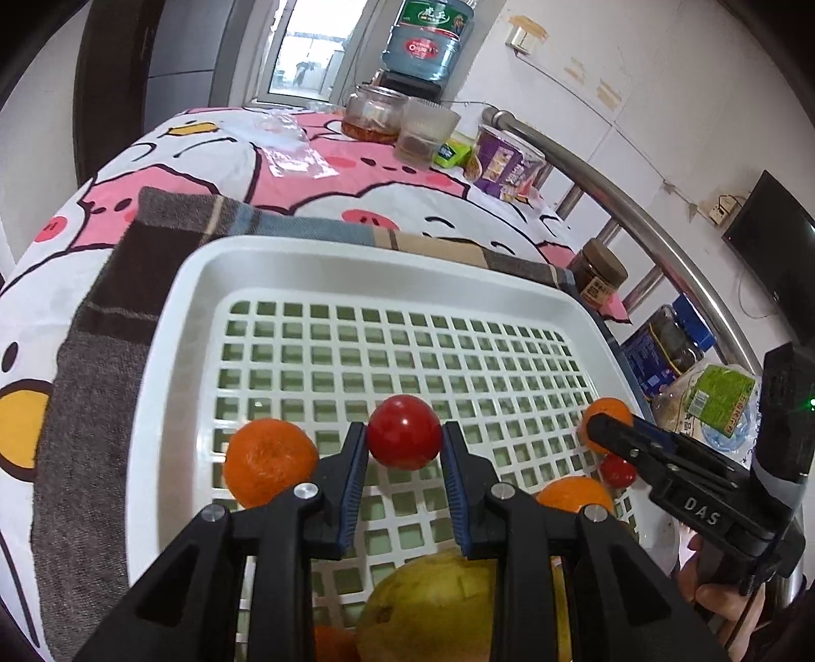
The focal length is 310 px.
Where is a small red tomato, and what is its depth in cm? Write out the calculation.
Location: (404, 425)
Edge pixels: (404, 394), (404, 470)
Size in pixels = 470 - 394 = 76 px
True size: about 2.8 cm
Depth = focal length * true size / size in pixels = 310 * 2.8 / 76 = 11.4 cm
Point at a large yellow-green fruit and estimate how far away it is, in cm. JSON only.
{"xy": [438, 606], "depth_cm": 6.0}
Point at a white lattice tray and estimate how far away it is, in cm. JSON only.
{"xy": [173, 326], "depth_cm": 11.2}
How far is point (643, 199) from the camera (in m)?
1.12
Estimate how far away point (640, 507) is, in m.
0.17
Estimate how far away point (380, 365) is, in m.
0.17
